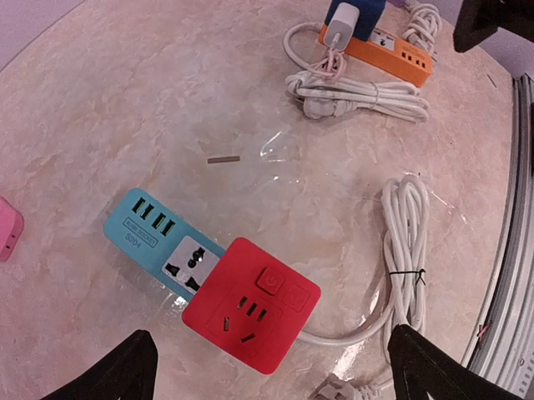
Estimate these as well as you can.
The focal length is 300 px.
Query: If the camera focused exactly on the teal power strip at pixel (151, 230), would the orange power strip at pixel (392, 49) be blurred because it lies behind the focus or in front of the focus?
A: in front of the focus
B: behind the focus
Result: B
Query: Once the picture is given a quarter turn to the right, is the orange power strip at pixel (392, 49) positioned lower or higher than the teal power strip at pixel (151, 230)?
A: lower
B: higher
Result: A
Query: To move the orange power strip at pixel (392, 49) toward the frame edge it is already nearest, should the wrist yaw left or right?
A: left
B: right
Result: A
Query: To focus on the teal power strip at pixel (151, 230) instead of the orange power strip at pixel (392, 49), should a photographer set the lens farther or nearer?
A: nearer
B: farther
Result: A
